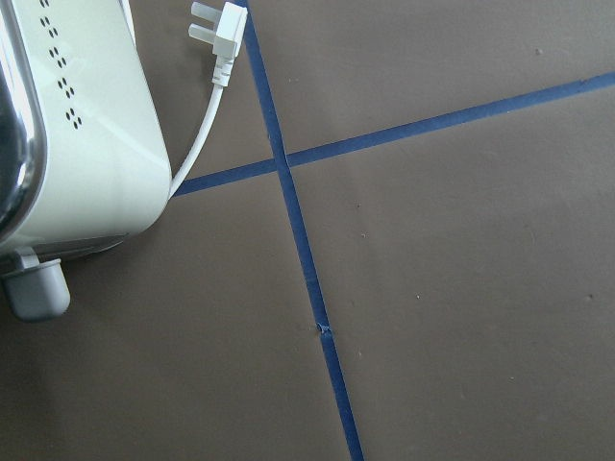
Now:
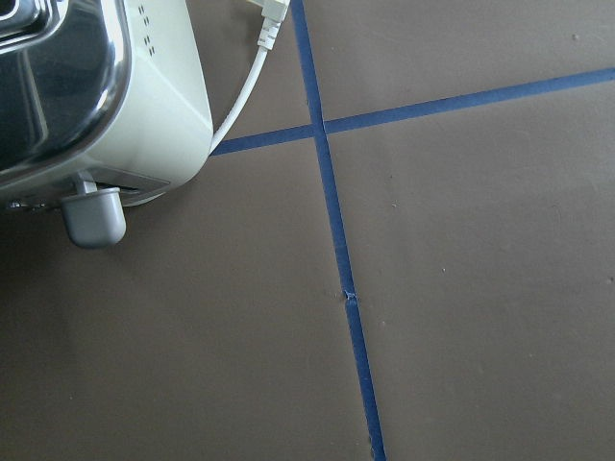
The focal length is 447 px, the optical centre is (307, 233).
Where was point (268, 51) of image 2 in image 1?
[224, 88]
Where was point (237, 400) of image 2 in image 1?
[218, 439]
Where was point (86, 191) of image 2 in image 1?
[25, 266]
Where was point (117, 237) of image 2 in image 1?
[61, 309]
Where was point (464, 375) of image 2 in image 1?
[445, 401]
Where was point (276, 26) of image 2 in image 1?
[229, 63]
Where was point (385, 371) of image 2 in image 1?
[365, 402]
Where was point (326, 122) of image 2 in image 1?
[288, 155]
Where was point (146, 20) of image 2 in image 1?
[70, 92]
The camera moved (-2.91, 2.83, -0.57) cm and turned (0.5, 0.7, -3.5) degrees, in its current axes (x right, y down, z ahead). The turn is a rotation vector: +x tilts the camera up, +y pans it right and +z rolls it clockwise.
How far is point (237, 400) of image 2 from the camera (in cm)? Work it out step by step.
Match in image 1: (218, 439)
Lens distortion: small
Corrected for the turn = (218, 439) rotated by (-0.5, -0.7, 3.5) degrees = (199, 438)
Disparity in x = 199 − 237 = -38 px
Pixels from centre = 199 − 307 = -108 px
Depth = (focal length × move right − pixels from centre × move ahead) ÷ disparity = (447 × (-2.91) − (-108) × (-0.57)) ÷ (-38) = (-1300.77 − 61.56) ÷ (-38) = -1362.33 ÷ (-38) = 35.9 cm
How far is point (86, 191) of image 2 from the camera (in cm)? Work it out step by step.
Match in image 1: (25, 266)
Lens distortion: small
Corrected for the turn = (25, 266) rotated by (-0.5, -0.7, 3.5) degrees = (16, 253)
Disparity in x = 16 − 86 = -70 px
Pixels from centre = 16 − 307 = -291 px
Depth = (focal length × move right − pixels from centre × move ahead) ÷ disparity = (447 × (-2.91) − (-291) × (-0.57)) ÷ (-70) = (-1300.77 − 165.87) ÷ (-70) = -1466.64 ÷ (-70) = 21.0 cm
